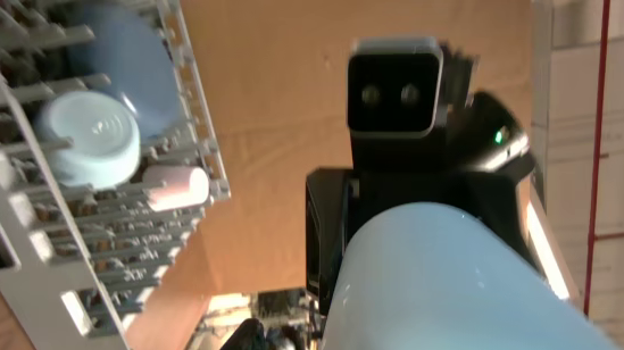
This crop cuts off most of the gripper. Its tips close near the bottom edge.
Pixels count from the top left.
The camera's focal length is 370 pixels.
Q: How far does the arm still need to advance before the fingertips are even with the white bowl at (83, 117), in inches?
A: 13.2
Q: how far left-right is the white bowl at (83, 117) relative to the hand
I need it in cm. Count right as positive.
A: -24.6
